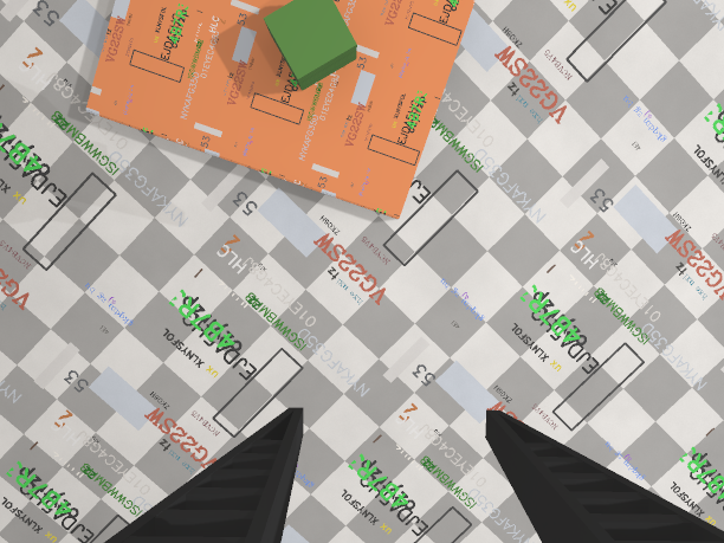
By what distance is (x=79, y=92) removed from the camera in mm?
320

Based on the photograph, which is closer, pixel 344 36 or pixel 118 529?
pixel 344 36

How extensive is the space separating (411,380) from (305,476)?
10.2cm

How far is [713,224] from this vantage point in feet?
1.120

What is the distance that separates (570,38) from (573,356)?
0.213m

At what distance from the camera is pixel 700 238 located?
34.2cm

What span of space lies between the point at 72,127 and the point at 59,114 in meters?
0.011

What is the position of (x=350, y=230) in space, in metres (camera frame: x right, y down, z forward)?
(-0.008, -0.028, 0.335)

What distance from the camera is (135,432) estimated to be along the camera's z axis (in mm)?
348

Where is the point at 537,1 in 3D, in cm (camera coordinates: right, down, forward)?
(11.3, -17.3, 32.1)

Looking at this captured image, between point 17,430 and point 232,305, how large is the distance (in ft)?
0.572

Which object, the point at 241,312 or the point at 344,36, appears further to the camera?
the point at 241,312

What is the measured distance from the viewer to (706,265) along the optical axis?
345mm

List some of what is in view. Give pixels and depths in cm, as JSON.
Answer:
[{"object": "book", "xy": [256, 104], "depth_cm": 31.1}, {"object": "block", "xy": [311, 37], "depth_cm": 28.1}]

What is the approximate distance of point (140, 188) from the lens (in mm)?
328

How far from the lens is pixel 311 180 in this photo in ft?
1.042

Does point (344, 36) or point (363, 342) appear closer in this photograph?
point (344, 36)

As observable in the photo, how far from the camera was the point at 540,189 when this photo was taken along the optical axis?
335mm
